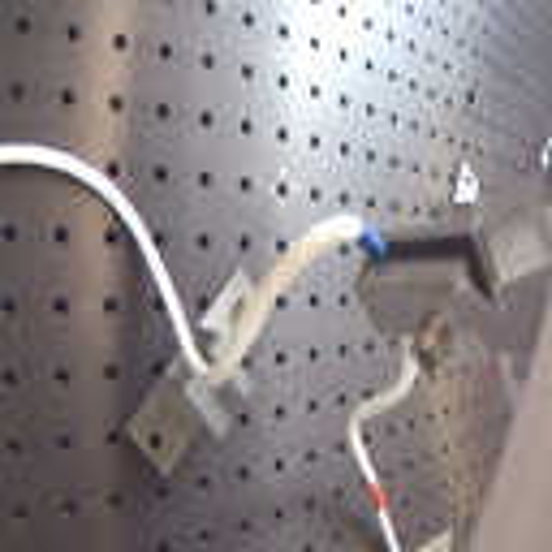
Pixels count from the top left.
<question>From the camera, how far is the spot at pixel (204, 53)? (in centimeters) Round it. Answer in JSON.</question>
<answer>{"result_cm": 23}</answer>
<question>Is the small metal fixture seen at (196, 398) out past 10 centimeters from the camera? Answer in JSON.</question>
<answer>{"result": true}</answer>
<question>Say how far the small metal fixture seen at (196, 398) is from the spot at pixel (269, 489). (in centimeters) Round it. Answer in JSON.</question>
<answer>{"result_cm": 8}</answer>
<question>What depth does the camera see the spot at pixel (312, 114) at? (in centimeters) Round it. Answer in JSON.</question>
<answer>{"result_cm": 27}</answer>
